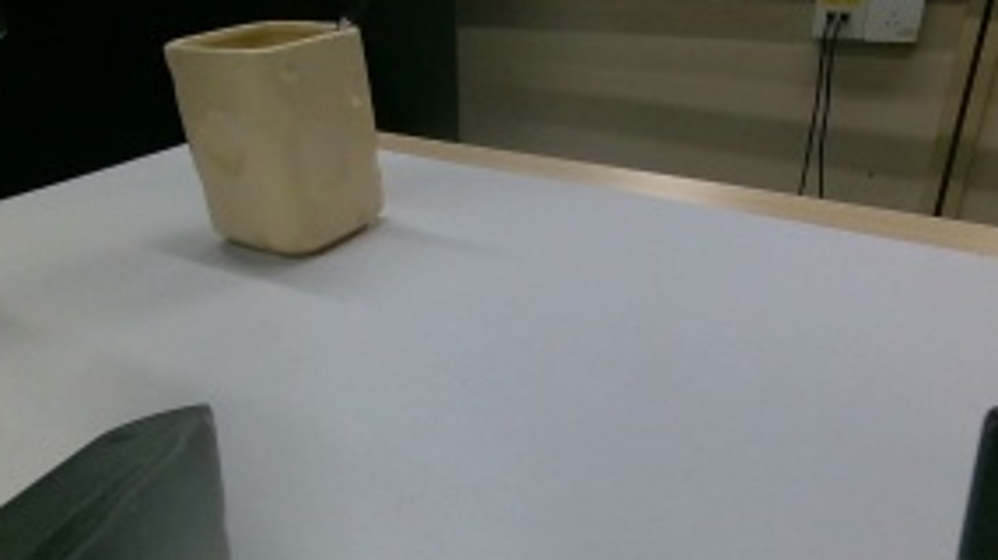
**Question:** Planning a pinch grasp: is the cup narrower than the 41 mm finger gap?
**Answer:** No

